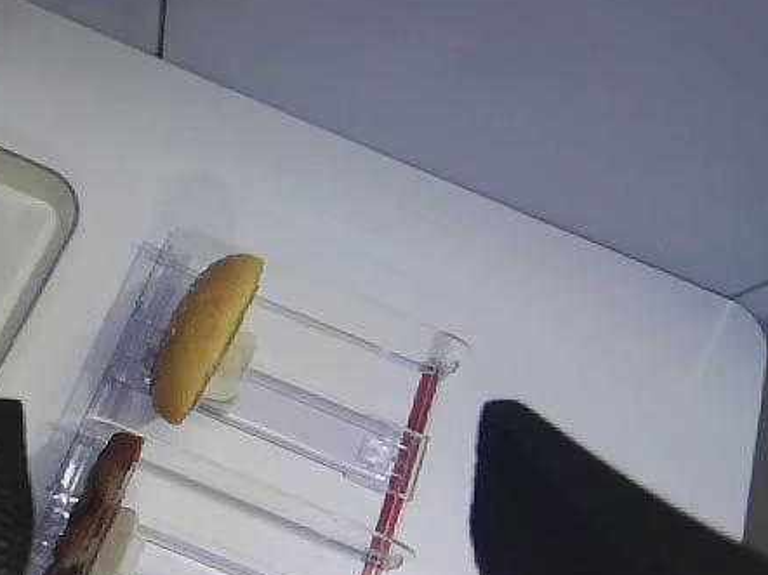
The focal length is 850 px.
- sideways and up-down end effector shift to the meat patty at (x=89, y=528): left: 6.9 centimetres; down: 16.4 centimetres
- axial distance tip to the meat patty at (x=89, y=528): 18.5 centimetres
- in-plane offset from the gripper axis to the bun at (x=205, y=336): left: 2.2 centimetres; down: 10.5 centimetres
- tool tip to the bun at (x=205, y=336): 26.9 centimetres
